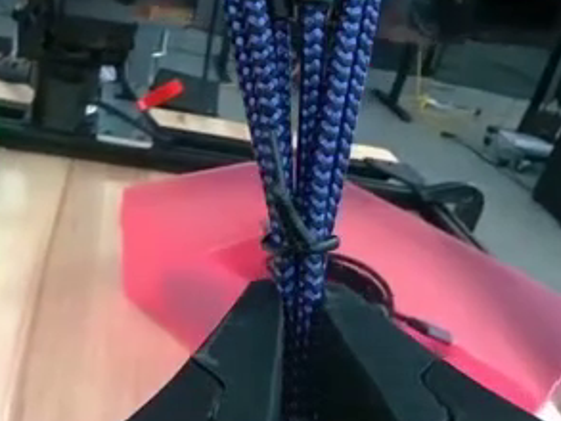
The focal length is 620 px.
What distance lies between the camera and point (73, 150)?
0.55 meters

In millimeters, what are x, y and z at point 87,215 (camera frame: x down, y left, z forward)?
(4, 149, 471)

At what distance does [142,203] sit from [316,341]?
0.30 m

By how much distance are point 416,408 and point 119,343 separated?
0.31 m

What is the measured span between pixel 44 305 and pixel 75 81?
0.802 ft

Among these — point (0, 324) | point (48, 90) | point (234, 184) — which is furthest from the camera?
point (48, 90)

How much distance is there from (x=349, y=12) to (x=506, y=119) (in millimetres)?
4883

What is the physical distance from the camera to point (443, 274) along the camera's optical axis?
44.4 cm

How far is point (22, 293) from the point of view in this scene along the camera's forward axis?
0.37 m

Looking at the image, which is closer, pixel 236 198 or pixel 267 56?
pixel 267 56

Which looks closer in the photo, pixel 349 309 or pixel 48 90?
pixel 349 309

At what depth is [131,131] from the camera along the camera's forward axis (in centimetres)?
58.2

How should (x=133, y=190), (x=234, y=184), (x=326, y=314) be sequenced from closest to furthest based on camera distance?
(x=326, y=314)
(x=133, y=190)
(x=234, y=184)

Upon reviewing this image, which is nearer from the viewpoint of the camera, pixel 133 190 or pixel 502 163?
pixel 133 190

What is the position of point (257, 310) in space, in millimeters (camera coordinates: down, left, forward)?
(15, 3, 91)

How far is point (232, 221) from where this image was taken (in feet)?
1.53

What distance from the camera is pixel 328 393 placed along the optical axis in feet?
0.28

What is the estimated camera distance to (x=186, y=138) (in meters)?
0.61

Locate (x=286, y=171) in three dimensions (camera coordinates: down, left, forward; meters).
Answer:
(-0.006, -0.001, 0.095)

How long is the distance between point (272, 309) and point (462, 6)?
5.20 inches

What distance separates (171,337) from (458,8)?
256 mm

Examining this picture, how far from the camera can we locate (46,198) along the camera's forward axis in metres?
0.48

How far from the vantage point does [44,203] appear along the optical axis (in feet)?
1.54
